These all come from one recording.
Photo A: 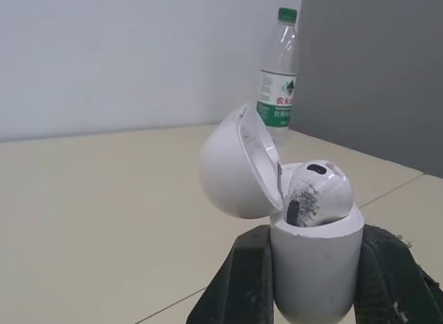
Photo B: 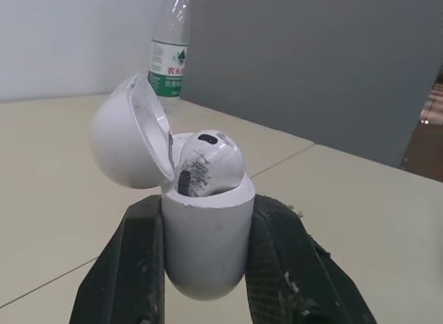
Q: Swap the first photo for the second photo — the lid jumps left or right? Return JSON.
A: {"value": "left"}
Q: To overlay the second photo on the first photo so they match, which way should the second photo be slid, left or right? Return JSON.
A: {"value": "right"}
